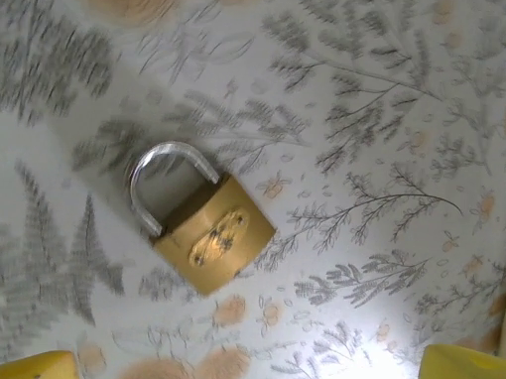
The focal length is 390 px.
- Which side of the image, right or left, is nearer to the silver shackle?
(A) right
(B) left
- (B) left
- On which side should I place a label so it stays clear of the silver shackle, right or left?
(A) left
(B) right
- (B) right
